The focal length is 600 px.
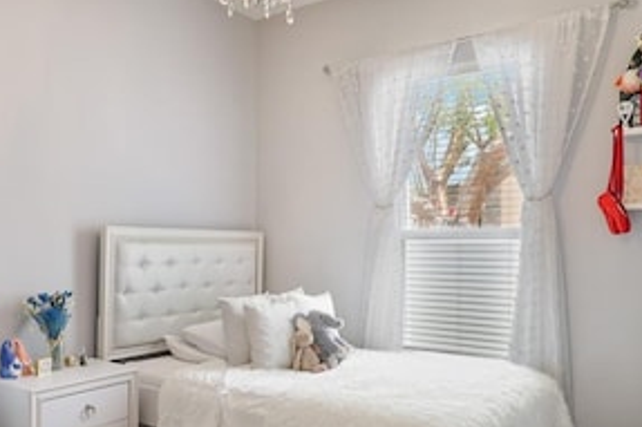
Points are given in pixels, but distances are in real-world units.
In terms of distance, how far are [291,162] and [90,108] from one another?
156 cm

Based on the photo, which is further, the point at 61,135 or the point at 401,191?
the point at 401,191

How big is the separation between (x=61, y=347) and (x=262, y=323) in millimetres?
1113

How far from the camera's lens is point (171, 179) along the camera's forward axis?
3.85m

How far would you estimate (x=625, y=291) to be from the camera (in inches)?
127

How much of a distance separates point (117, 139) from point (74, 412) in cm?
162

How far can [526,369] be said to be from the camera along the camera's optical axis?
319 cm

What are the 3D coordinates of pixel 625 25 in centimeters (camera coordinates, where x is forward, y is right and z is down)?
(333, 152, -94)

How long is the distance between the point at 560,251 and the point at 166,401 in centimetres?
224

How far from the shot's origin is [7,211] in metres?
2.88

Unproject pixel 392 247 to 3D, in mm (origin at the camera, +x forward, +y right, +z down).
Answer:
(3918, 434, 229)

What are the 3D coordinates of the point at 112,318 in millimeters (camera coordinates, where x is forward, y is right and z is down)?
(3298, -1211, 612)

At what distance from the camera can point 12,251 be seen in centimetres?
289

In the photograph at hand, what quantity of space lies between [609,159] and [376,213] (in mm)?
1337

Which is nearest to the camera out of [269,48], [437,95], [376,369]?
[376,369]

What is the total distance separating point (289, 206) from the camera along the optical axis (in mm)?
4415

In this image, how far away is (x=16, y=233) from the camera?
2915 mm

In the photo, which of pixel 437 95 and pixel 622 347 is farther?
pixel 437 95

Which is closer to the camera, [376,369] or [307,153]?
[376,369]

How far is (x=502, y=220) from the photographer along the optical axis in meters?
3.64

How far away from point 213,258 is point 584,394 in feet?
7.58

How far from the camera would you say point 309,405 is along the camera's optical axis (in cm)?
248

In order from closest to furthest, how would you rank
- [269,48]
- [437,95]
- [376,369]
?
[376,369] → [437,95] → [269,48]
